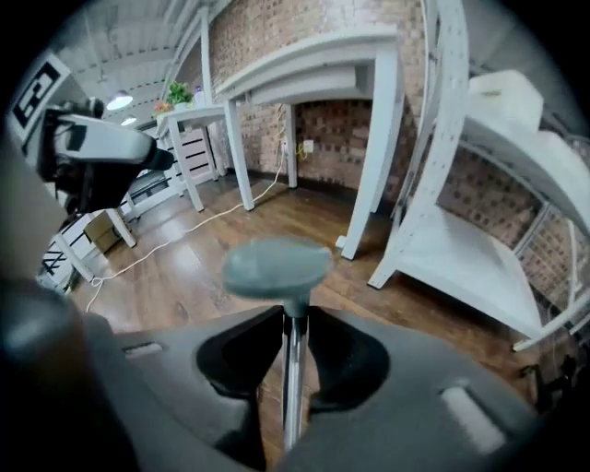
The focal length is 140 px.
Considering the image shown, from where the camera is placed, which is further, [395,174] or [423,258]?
[395,174]

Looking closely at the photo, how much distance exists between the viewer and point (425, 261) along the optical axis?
0.32 meters

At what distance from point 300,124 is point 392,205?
89.7 centimetres

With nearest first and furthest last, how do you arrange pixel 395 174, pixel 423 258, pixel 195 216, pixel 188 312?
pixel 423 258 → pixel 188 312 → pixel 395 174 → pixel 195 216

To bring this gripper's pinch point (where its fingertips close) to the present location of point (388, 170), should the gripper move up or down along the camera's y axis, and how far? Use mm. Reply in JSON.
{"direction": "up", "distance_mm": 444}

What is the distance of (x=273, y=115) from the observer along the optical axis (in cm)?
96.8

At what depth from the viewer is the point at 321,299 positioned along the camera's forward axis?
1.539 feet

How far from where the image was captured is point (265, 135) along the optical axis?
1.13m

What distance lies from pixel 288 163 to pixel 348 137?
0.53 meters

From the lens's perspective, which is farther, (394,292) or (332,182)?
(332,182)

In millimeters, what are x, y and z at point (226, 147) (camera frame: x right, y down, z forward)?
(-971, -1224, 1585)

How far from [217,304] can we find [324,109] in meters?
1.25

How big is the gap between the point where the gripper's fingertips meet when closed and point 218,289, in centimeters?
51.7

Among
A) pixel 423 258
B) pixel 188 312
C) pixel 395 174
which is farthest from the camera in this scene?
pixel 395 174

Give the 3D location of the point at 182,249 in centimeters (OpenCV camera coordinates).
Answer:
(-65.8, 6.4, 66.2)

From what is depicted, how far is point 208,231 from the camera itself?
30.45 inches

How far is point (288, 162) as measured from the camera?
1.10 meters

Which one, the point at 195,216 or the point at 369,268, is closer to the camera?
the point at 369,268

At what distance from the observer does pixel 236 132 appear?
0.62 metres

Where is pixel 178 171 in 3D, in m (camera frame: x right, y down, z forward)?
(-1.501, -0.832, 1.343)

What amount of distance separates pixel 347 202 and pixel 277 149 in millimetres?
788

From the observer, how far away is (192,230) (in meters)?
0.79

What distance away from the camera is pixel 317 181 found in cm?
110.2

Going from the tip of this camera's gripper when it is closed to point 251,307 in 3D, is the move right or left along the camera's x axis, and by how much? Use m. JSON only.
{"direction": "left", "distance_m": 0.156}

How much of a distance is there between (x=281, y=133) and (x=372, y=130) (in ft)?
3.36

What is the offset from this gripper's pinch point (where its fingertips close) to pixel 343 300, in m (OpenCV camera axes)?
(0.169, 0.168, 0.356)

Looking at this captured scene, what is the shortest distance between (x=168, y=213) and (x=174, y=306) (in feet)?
3.41
